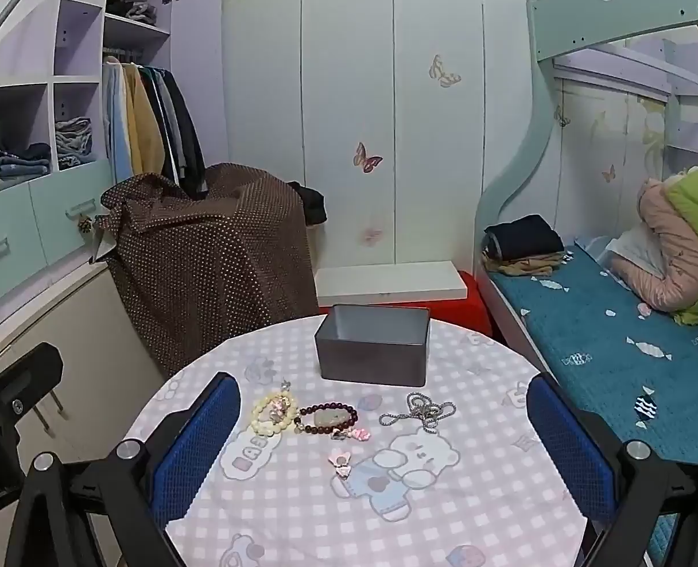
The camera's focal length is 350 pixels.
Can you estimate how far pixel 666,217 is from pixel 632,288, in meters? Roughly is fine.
It comes to 0.33 m.
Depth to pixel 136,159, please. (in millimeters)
Approximately 992 mm.
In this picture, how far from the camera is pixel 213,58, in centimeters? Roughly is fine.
I'd say 124 cm.
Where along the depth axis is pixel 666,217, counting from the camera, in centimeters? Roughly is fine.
That's 90 cm.
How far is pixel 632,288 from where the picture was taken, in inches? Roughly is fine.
Maybe 43 in.
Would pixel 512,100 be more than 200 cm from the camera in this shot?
No
